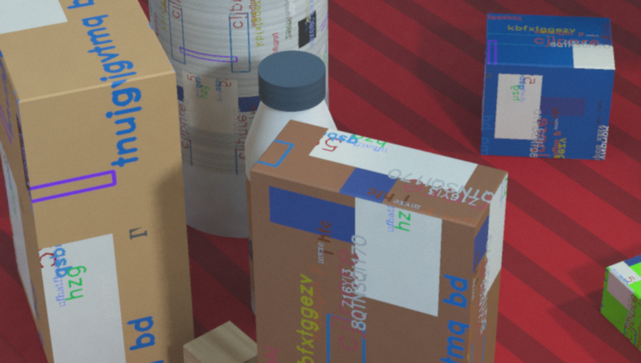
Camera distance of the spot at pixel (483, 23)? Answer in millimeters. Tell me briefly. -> The camera is 1029 millimetres from the spot at pixel (483, 23).
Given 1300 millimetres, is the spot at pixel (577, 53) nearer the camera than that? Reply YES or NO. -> YES
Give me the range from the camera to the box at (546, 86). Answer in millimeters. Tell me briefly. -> The box at (546, 86) sits about 887 millimetres away.
